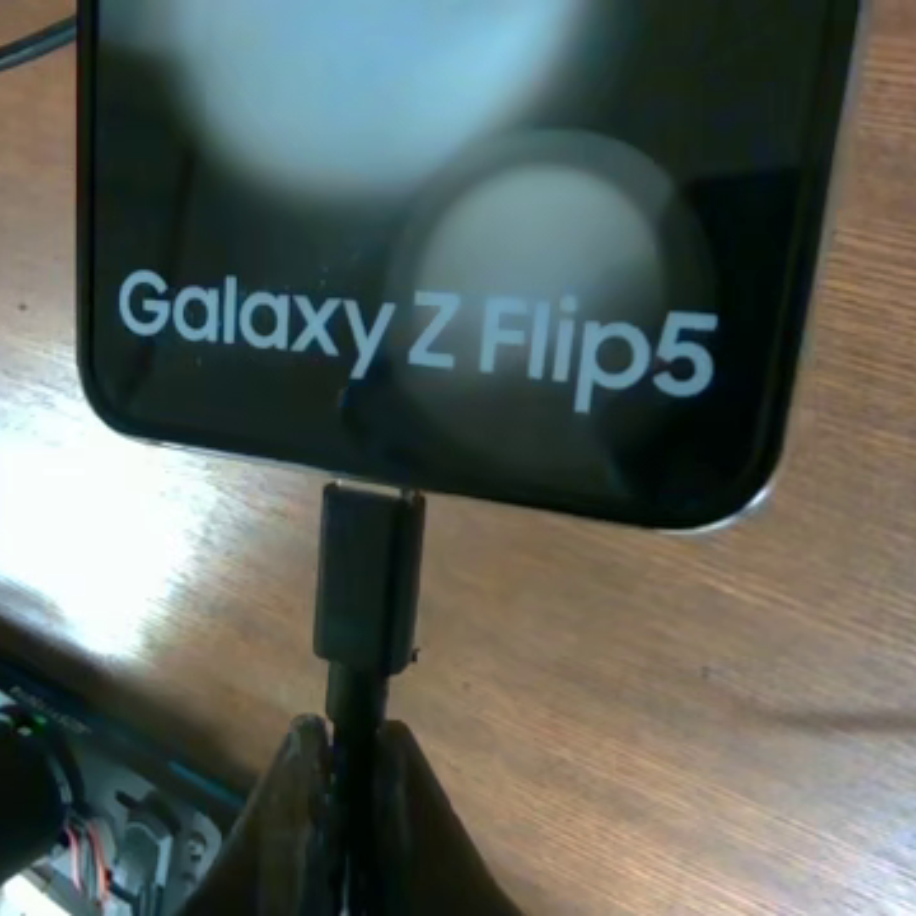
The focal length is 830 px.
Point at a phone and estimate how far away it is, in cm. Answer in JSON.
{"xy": [456, 207], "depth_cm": 7.1}
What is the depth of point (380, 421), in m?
0.08
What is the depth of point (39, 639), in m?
0.39
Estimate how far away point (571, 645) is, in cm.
27.7
